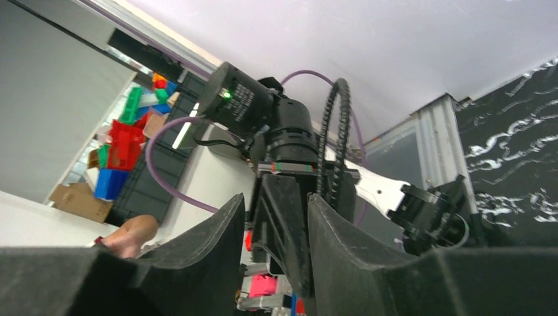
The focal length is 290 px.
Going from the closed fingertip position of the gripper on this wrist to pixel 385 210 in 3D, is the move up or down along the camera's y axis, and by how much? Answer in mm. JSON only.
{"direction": "down", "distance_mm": 60}

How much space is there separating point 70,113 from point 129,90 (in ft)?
1.77

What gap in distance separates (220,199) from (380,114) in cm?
190.3

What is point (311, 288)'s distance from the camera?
15.1cm

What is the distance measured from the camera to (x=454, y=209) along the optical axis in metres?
0.41

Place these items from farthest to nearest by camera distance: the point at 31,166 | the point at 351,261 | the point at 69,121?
the point at 69,121 → the point at 31,166 → the point at 351,261

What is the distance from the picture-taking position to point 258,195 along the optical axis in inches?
8.72

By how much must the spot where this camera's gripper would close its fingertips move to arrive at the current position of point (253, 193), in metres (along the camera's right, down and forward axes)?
(-0.018, 0.007, 0.074)

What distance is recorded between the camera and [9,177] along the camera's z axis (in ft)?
6.28

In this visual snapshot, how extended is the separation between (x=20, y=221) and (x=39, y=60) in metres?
1.44

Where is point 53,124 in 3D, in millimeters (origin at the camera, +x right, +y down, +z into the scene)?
(-1760, -287, 2199)

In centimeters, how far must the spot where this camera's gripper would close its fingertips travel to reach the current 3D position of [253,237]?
10.0

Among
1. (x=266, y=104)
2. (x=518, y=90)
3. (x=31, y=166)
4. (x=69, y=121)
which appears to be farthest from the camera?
(x=69, y=121)

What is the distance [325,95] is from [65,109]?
2456mm

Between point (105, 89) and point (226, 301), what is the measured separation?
117.65 inches

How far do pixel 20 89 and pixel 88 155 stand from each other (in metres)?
0.70

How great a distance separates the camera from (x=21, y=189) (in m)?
1.92

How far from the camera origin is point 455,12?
1.633 ft

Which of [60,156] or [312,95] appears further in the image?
[60,156]

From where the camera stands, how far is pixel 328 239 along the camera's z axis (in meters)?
0.09

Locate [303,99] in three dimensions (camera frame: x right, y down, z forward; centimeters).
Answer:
(6.1, -15.6, 72.2)

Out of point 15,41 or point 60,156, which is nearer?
point 60,156

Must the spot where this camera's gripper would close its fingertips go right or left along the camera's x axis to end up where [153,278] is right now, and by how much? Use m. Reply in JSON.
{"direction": "left", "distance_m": 0.018}

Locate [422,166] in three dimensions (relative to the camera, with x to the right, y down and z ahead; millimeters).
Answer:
(314, 12, 622)

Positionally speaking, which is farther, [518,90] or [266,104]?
[518,90]

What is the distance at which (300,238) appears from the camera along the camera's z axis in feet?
0.55

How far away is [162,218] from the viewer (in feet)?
6.90
